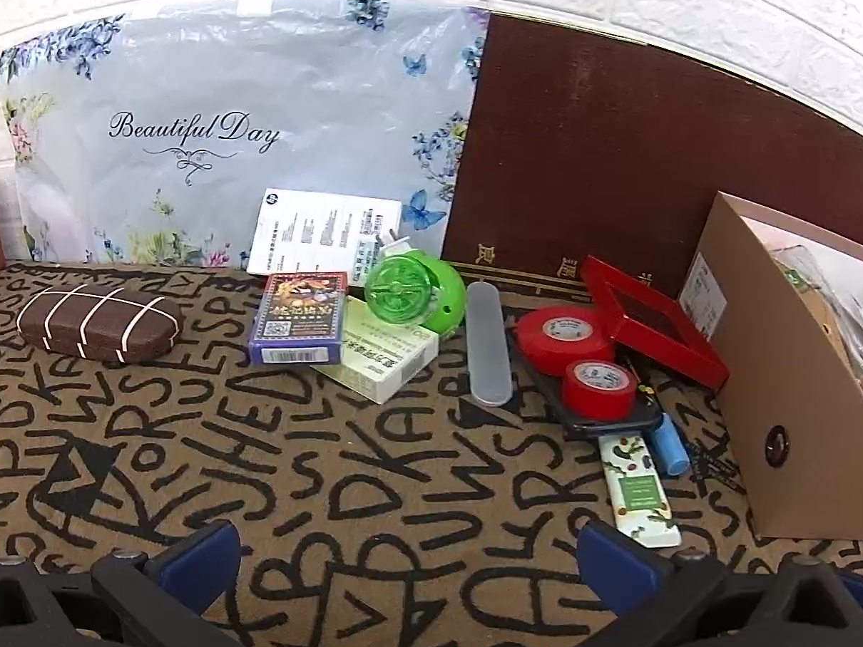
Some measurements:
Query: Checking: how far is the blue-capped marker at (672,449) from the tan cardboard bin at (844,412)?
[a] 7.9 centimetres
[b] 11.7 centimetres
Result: b
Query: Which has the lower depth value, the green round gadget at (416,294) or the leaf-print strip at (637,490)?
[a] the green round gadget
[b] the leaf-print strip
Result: b
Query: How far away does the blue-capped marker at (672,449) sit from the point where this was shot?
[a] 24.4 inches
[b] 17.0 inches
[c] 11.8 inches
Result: c
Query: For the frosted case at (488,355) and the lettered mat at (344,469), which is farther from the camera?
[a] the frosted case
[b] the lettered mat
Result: a
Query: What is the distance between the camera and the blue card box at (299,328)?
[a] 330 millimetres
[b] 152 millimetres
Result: a
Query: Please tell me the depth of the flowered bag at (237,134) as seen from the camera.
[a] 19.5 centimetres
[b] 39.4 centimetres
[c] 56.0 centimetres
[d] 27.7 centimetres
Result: b
